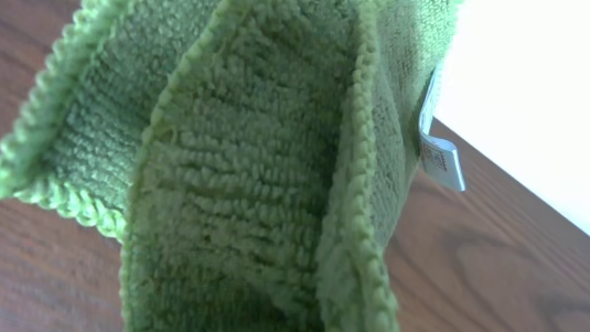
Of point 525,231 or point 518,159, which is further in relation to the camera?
point 518,159

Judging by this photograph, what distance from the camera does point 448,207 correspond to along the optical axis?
0.937 ft

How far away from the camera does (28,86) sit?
7.61 inches

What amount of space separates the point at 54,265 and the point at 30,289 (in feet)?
0.04

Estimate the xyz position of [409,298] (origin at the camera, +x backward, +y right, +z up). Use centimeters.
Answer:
(-24.3, 7.9, -9.1)

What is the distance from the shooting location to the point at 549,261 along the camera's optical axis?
0.32 meters

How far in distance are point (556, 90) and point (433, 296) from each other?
0.21 m

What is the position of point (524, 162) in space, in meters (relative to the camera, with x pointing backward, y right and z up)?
(-0.340, 0.227, 0.003)

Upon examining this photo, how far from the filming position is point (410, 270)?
0.25m

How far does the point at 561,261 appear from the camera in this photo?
32.3cm

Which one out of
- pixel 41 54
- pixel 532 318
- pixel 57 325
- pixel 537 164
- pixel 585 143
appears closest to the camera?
pixel 57 325

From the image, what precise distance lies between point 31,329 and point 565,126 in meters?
0.41

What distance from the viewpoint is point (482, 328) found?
259 mm

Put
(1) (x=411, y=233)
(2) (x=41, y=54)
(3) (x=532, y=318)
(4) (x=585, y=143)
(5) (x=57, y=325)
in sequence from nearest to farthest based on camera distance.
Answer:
(5) (x=57, y=325) → (2) (x=41, y=54) → (1) (x=411, y=233) → (3) (x=532, y=318) → (4) (x=585, y=143)

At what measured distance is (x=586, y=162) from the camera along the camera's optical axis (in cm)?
32.6

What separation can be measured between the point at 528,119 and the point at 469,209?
0.366 feet

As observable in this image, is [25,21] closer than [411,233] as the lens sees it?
Yes

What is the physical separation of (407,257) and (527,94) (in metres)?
0.19

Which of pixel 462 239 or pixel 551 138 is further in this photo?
pixel 551 138

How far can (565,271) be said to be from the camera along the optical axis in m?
0.32

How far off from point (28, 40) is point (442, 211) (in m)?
0.29

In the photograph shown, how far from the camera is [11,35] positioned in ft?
0.65

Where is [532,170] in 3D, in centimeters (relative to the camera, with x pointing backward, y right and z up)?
(-34.1, 23.6, -0.4)
